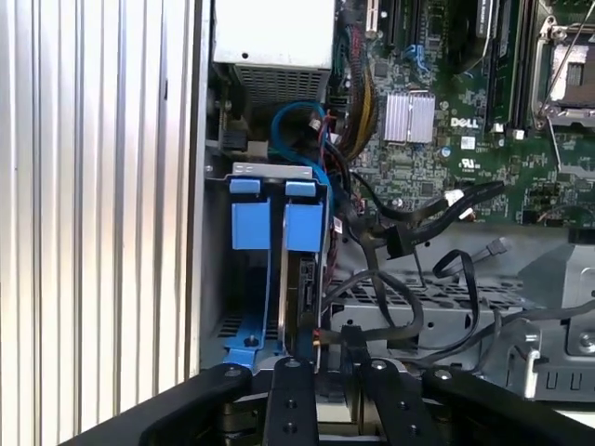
<question>Give me the depth of the point at (479, 347).</question>
<answer>0.269 m.</answer>
<question>Estimate how far from the lens the point at (579, 100) is.</question>
<answer>Close to 0.336 m.</answer>
<question>From where the camera stands, is the point at (536, 106) or the point at (334, 26) closer?</question>
<answer>Going with the point at (334, 26).</answer>
